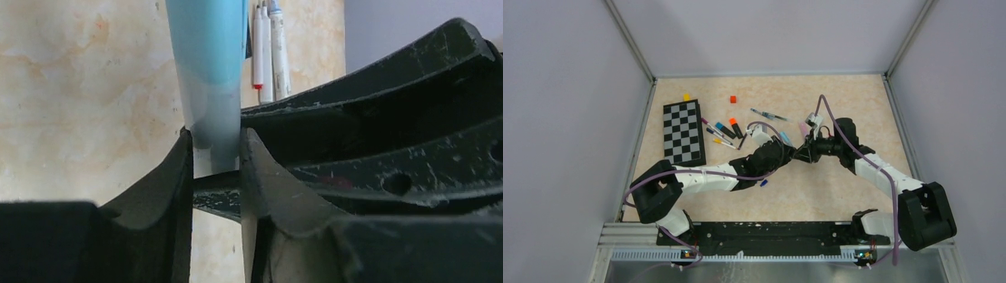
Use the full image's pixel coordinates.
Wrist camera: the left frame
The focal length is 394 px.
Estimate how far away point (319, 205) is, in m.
0.08
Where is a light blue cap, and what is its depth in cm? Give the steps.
Position in the image: (203, 5)
Endpoints: (166, 3), (247, 3)
Span in the image = 247 − 166 = 81 px
True span ≈ 2.2 cm
Distance = focal length × true span ÷ span in the image = 394 × 2.2 ÷ 81 = 10.7 cm
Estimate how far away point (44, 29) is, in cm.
23.6
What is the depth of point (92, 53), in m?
0.26
